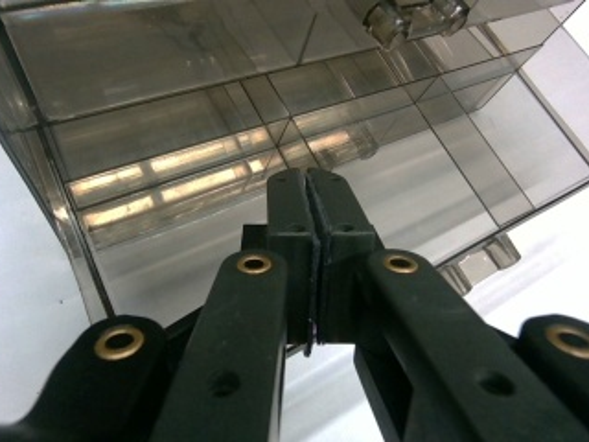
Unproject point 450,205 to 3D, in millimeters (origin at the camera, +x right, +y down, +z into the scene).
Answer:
(81, -8, 214)

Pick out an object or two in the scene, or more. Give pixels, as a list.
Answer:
- box [253, 118]

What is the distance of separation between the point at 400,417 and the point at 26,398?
0.410 feet

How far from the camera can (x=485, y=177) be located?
0.755ft

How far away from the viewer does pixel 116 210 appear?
166 mm

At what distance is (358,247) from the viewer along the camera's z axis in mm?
86

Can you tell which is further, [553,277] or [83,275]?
[553,277]

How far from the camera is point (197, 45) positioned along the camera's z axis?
95 millimetres

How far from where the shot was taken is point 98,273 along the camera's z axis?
0.15 meters

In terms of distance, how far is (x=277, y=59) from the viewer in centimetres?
11.5

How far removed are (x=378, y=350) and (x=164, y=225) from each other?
118 mm

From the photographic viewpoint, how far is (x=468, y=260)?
0.14 metres

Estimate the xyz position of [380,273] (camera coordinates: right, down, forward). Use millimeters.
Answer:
(16, 10, 77)

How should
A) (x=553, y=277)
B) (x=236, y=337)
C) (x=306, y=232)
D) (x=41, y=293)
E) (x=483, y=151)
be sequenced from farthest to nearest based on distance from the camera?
(x=483, y=151) → (x=553, y=277) → (x=41, y=293) → (x=306, y=232) → (x=236, y=337)

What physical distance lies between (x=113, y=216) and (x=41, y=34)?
0.334ft

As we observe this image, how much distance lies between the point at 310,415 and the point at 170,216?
3.88 inches

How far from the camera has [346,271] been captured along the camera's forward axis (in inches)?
3.42

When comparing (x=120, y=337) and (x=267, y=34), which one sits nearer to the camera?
(x=120, y=337)
